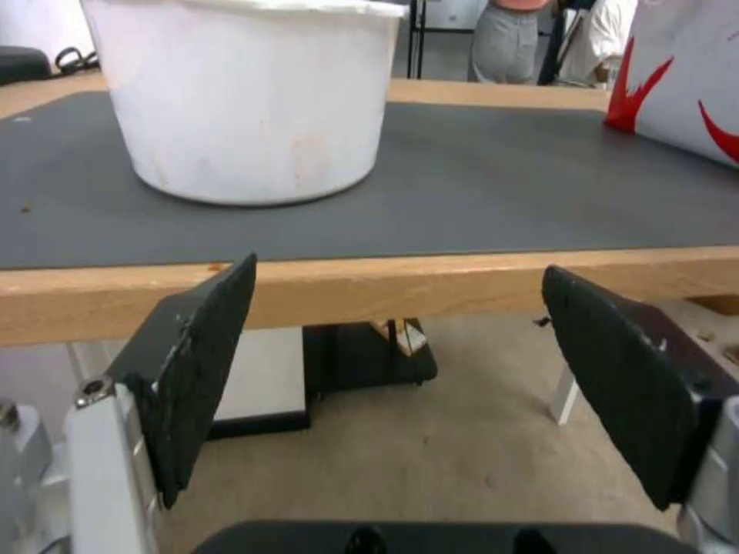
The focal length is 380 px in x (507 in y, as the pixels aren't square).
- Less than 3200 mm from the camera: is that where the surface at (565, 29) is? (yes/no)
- Yes
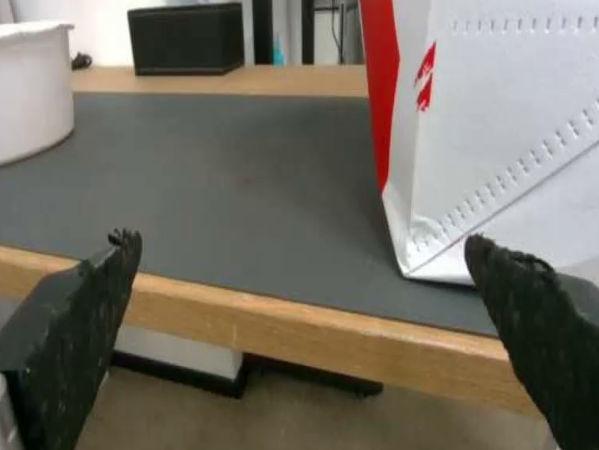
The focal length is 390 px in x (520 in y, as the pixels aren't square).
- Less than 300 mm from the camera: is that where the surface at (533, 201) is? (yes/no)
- Yes
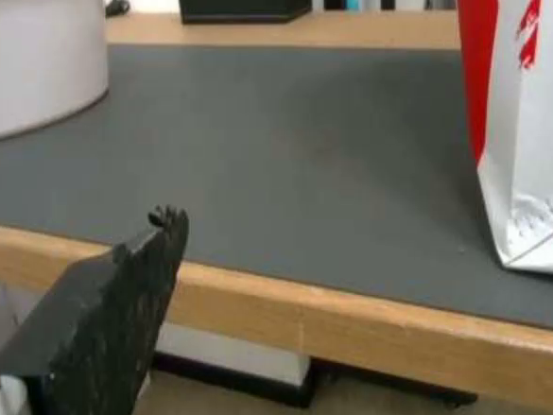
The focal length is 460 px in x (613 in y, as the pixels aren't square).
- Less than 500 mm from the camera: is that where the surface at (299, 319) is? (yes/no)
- Yes
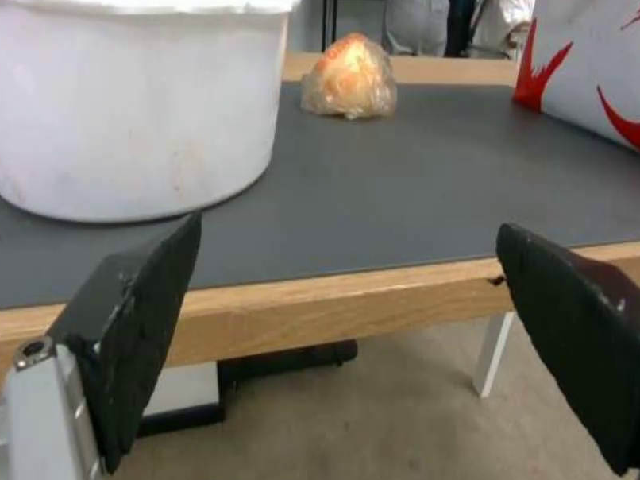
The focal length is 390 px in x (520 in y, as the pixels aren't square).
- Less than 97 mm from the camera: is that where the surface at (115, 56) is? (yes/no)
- No
